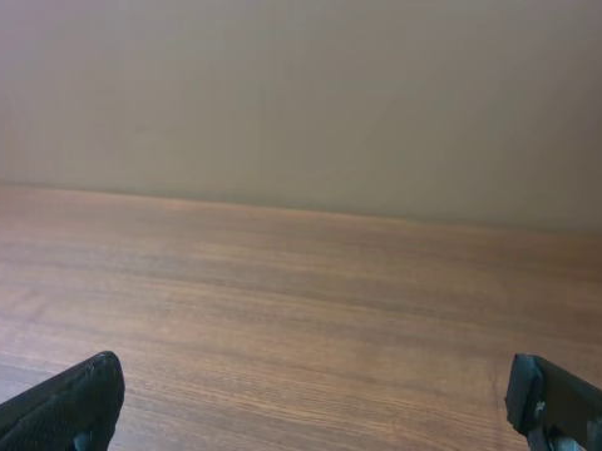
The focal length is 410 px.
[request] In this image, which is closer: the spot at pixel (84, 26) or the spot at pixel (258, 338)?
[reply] spot at pixel (258, 338)
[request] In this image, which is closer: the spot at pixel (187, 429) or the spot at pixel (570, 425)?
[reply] spot at pixel (570, 425)
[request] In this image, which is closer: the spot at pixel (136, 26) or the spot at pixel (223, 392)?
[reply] spot at pixel (223, 392)
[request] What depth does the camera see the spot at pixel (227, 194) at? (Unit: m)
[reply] 0.692
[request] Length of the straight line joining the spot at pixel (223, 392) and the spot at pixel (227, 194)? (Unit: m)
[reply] 0.414
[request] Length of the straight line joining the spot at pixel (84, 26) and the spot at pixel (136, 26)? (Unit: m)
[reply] 0.086
